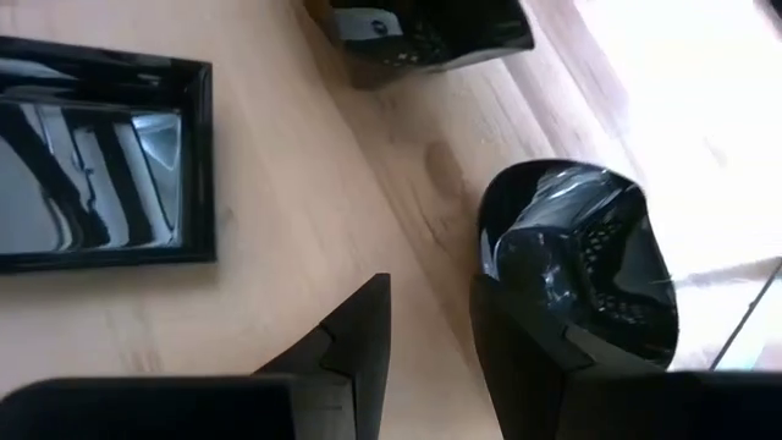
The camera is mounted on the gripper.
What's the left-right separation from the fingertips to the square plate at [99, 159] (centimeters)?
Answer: left: 9.1 centimeters
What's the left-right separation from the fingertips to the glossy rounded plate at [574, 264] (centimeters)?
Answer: right: 6.1 centimeters
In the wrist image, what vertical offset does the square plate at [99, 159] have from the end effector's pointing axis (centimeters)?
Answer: up: 3.4 centimeters
